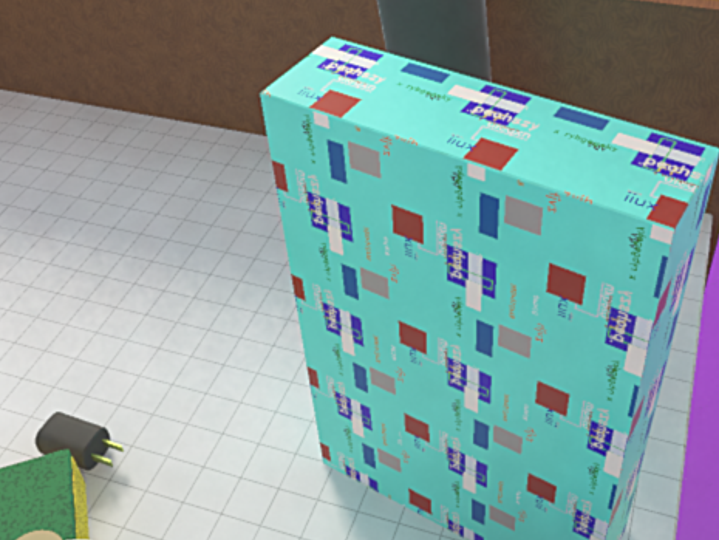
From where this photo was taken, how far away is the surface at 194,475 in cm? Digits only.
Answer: 62.9
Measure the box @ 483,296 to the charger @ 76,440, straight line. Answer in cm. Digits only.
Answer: 34.7
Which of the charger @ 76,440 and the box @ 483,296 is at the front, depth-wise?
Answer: box
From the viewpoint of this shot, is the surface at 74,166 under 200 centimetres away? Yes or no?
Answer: Yes
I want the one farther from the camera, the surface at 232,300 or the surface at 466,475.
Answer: surface at 232,300
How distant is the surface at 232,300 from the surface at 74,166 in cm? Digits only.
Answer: 26.8
